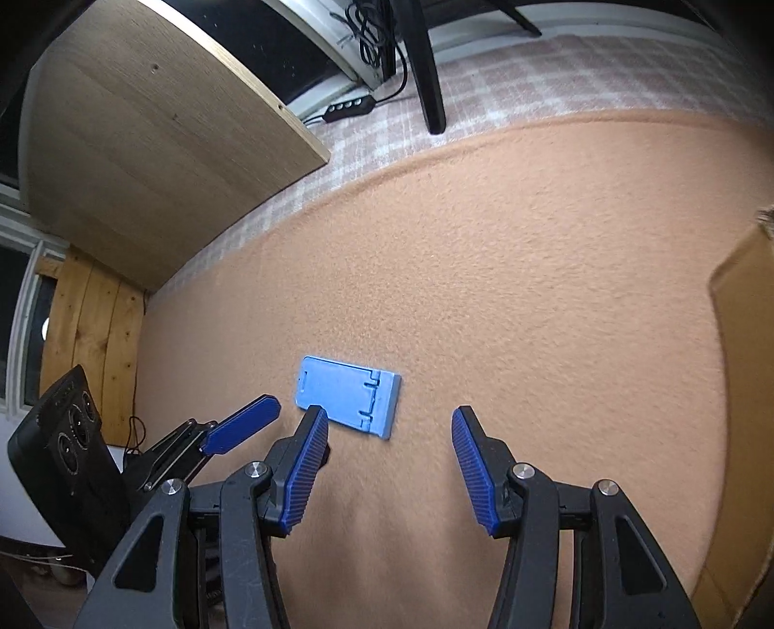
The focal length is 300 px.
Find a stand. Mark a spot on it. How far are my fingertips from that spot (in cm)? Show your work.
Where the fingertips would meet: at (392, 413), depth ≈ 12.9 cm
Stand: at (349, 394), depth ≈ 17.1 cm
Ahead = object depth - fingertip depth = 17.1 - 12.9 = 4.2 cm
Right of the fingertips ≈ -2.5 cm
Down from the fingertips ≈ 0.0 cm
Total distance = sqrt(ahead^2 + right^2 + down^2) = sqrt(4.2^2 + (-2.5)^2 + 0.0^2) = 4.9 cm
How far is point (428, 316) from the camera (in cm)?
16.0
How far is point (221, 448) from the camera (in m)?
0.15
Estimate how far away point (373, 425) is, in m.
0.16
